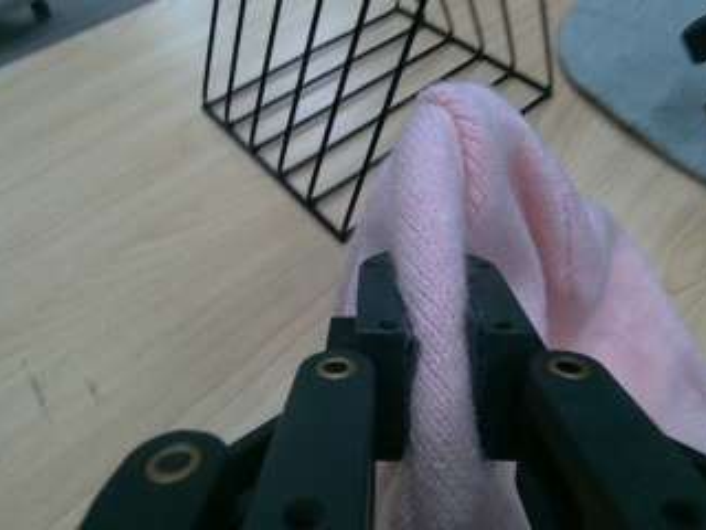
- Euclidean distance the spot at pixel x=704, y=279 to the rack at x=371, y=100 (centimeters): 23
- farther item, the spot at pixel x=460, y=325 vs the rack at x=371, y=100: rack at x=371, y=100
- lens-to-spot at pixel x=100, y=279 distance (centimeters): 26
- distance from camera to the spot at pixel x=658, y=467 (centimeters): 5
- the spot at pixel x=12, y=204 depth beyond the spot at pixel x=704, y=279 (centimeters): 6
